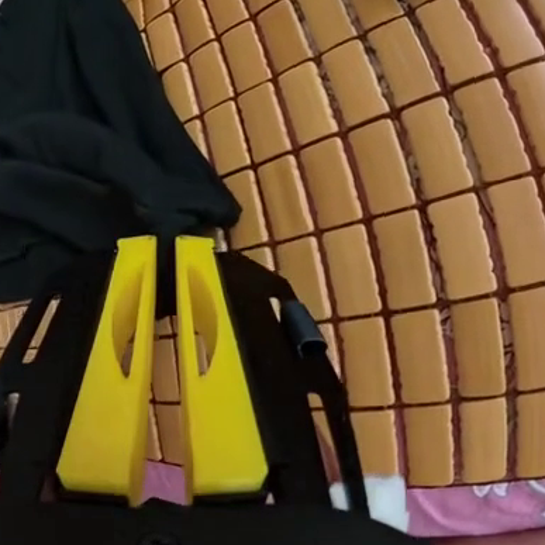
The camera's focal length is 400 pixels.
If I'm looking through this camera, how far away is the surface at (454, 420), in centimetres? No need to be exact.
~15 centimetres
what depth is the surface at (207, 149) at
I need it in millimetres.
~191 millimetres
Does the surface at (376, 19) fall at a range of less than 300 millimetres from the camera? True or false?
true
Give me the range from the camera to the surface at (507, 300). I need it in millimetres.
~135 millimetres
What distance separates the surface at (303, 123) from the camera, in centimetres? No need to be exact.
~17 centimetres
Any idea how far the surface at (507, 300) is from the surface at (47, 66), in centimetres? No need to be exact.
~31 centimetres
